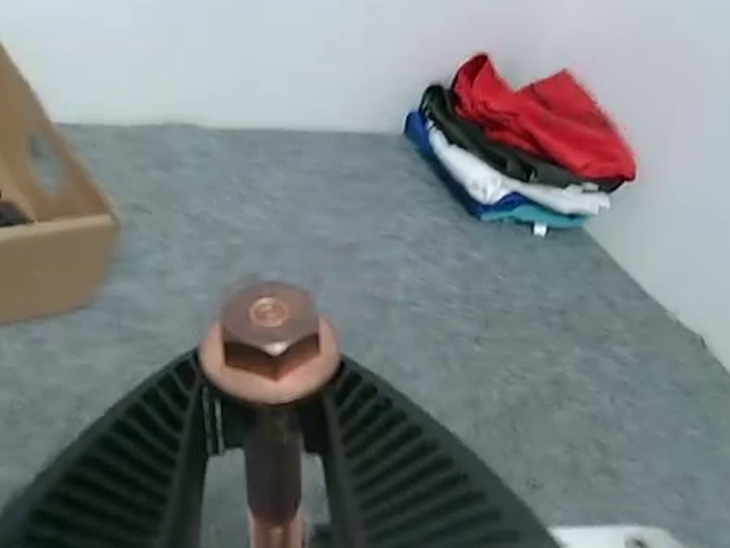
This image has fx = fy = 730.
- Depth to point (x=184, y=298), please. In cm, please. Round it.
- Roughly 45 cm
- Please tell me the depth of point (x=617, y=376) as seen from the camera. In cm, please. Round it.
- Roughly 60 cm
- What distance is point (x=696, y=356) from the camera at? In cm, please. Round it.
- Roughly 68 cm
- Work out how far point (x=86, y=326) is from the camera's viewpoint. In cm, please. Round it.
- Roughly 40 cm
- How far away from the viewer does point (x=135, y=60) sit? In cm, please. Round it.
- Roughly 53 cm
- I need the actual distance from point (x=696, y=356) to point (x=184, y=298), not the on-screen one. In cm, please. Round it.
- Roughly 46 cm
- How far is point (x=57, y=70) from where the picture was taken? In cm, please. Round it.
- Roughly 50 cm
